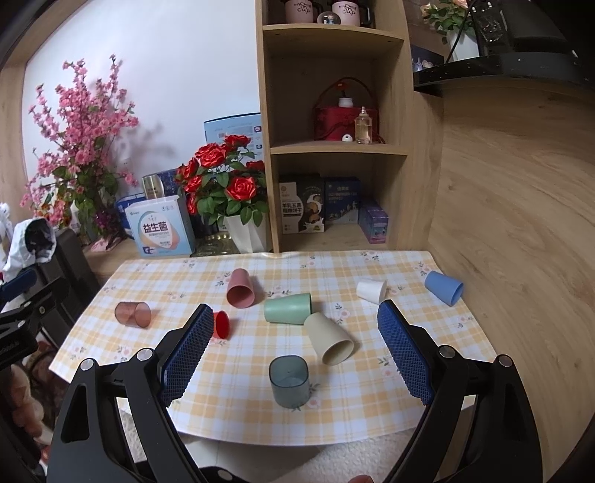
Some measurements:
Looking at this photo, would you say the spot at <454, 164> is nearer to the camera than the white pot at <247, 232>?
yep
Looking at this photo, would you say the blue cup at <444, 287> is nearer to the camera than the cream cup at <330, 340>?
nope
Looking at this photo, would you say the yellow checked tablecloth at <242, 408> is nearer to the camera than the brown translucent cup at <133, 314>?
yep
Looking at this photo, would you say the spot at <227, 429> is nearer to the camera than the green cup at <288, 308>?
yep
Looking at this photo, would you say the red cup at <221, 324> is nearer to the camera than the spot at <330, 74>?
yep
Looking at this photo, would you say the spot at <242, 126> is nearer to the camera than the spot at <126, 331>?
nope
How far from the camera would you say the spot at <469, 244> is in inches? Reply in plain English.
Estimated at 19.7 inches.
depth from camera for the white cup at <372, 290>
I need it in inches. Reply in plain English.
About 21.1 inches.
